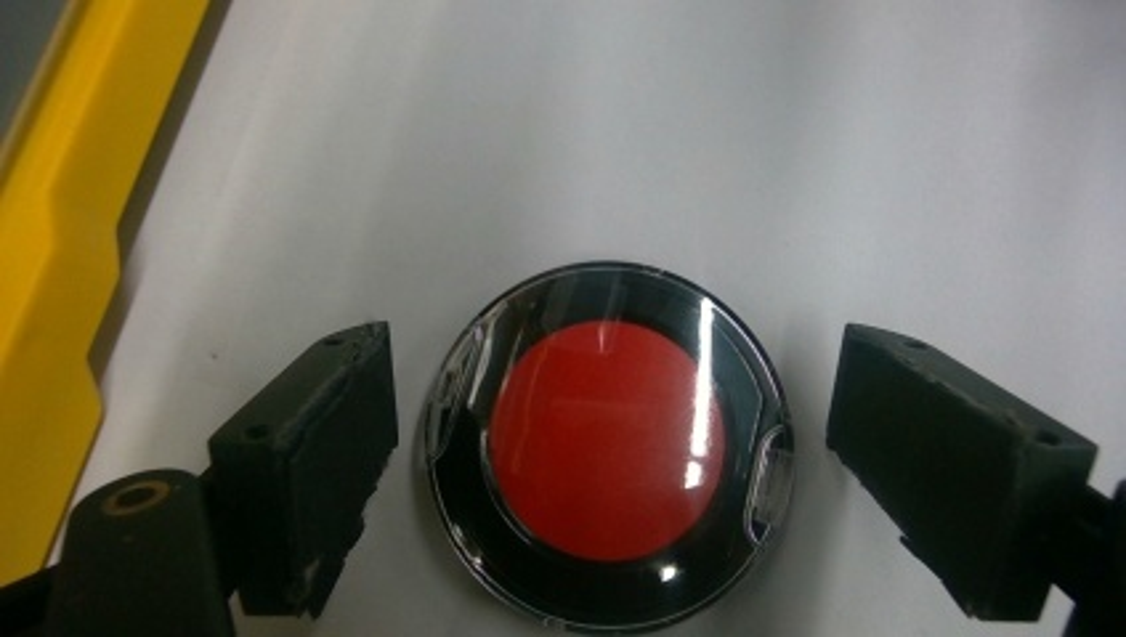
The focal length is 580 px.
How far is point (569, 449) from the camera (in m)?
0.097
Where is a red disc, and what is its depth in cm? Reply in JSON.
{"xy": [606, 420], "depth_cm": 9.8}
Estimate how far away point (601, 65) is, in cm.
12.4
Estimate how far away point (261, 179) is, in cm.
12.1
